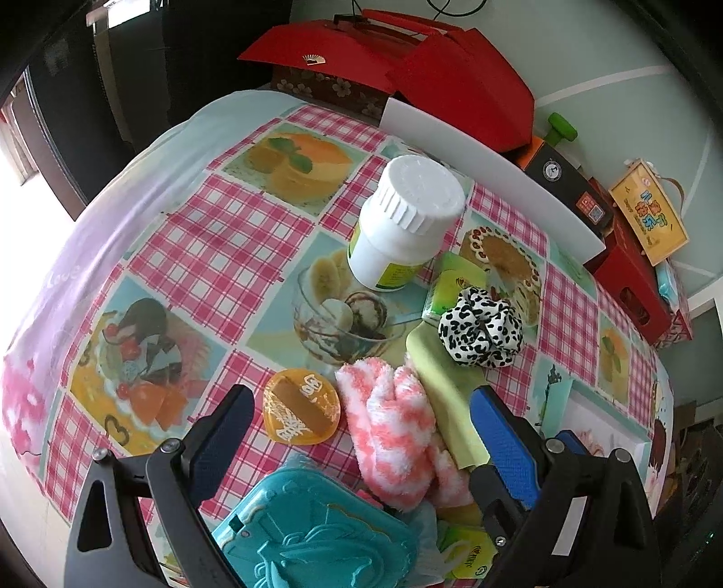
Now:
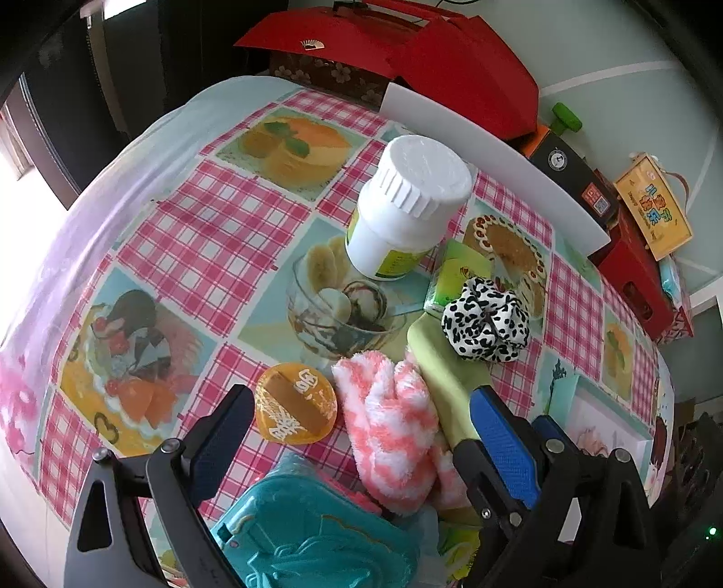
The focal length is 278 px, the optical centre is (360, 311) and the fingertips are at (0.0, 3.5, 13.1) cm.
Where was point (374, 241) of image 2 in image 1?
[375, 255]
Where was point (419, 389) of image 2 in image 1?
[416, 391]
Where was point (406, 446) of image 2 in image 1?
[405, 444]
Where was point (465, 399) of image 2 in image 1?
[462, 401]
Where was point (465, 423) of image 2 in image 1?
[462, 424]
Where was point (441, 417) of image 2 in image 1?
[438, 418]
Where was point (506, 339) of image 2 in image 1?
[500, 345]
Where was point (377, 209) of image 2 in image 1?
[376, 225]
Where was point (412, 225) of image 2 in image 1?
[409, 240]
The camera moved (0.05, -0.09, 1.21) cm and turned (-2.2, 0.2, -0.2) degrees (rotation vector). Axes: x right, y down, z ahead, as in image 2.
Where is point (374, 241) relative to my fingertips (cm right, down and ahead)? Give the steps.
Match in image 1: (375, 255)
Lens distortion: small
Corrected for the turn = (375, 255) rotated by (2.2, -0.2, 0.2) degrees = (374, 244)
Disparity in y = 244 - 241 = 3 px, too small to triangulate
Depth ≈ 16.1 cm
Right of the camera = (x - centre x) · depth / focal length = (374 - 360) · 16.1 / 278 = 0.8 cm
Down from the camera = (y - centre y) · depth / focal length = (241 - 311) · 16.1 / 278 = -4.1 cm
From the fingertips = (right, down, depth) - fingertips = (0.8, -4.1, 16.1) - (0.0, 3.5, 13.1) = (0.8, -7.6, 3.0) cm
Would closing now pinch that exact spot? no
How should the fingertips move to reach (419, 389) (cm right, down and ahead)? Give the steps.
Match in image 1: (416, 391)
Lens distortion: small
Corrected for the turn = (416, 391) rotated by (2.2, -0.2, 0.2) degrees = (414, 380)
Disparity in y = 380 - 389 = -9 px, too small to triangulate
Depth ≈ 13.1 cm
Right of the camera ≈ 2.9 cm
Down from the camera ≈ 3.9 cm
From the fingertips = (right, down, depth) - fingertips = (2.9, 3.9, 13.1) - (0.0, 3.5, 13.1) = (2.9, 0.4, 0.0) cm
Would closing now pinch that exact spot? maybe
